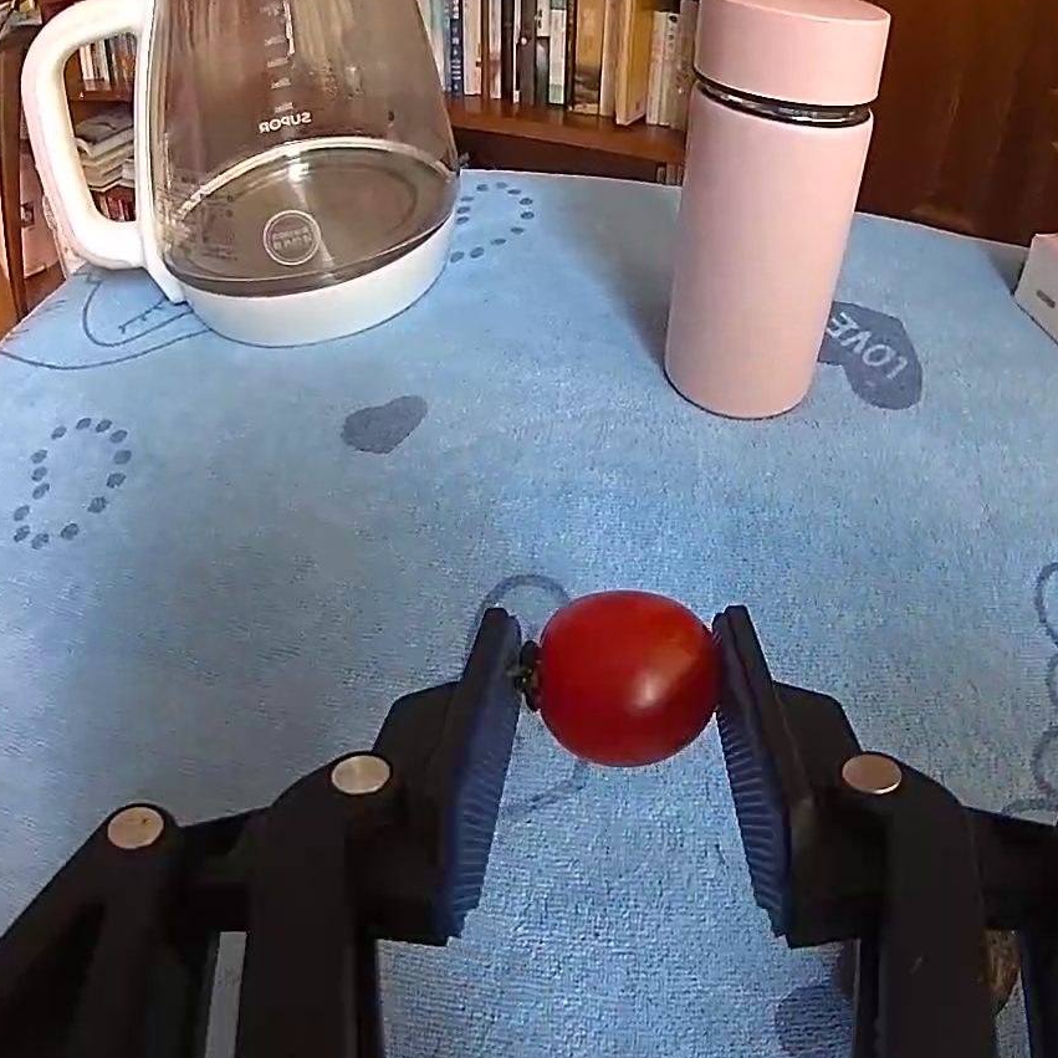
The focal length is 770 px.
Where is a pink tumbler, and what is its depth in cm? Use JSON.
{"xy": [785, 59], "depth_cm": 21.2}
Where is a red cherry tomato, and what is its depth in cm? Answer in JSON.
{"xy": [625, 665], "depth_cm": 10.9}
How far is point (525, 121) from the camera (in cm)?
107.9
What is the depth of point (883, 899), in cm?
6.0
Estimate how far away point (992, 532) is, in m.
0.265
